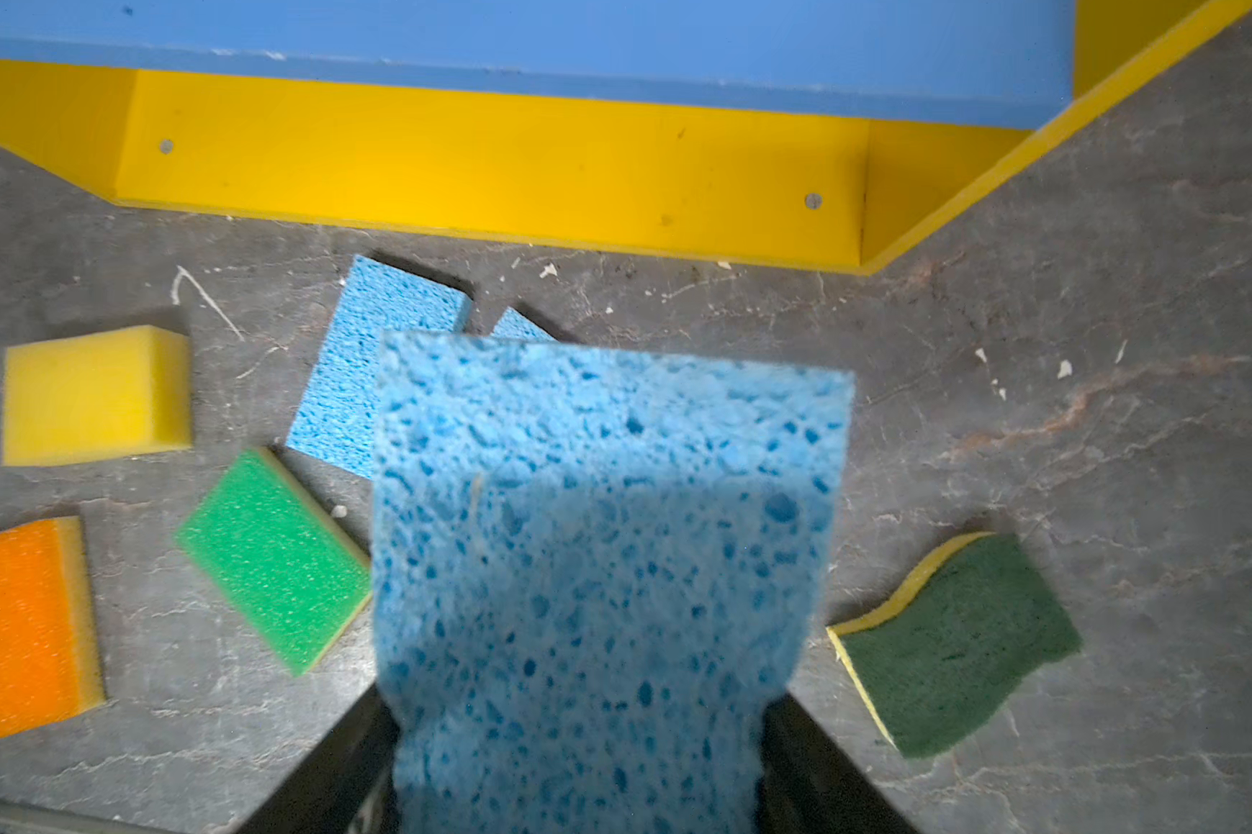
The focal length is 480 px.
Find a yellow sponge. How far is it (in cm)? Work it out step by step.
Location: (98, 395)
Endpoints: (87, 335), (103, 459)
Apparent size = √((103 − 87)² + (459 − 335)²) = 125 px
Real size ≈ 7.3 cm
Depth = focal length × real size / apparent size = 480 × 7.3 / 125 = 28.0 cm
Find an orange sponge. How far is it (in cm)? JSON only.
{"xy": [21, 593], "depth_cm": 30.0}
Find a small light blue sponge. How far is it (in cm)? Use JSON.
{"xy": [391, 298], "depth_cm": 30.3}
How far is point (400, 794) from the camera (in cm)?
7.5
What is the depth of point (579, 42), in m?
0.173
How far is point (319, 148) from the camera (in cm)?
32.0
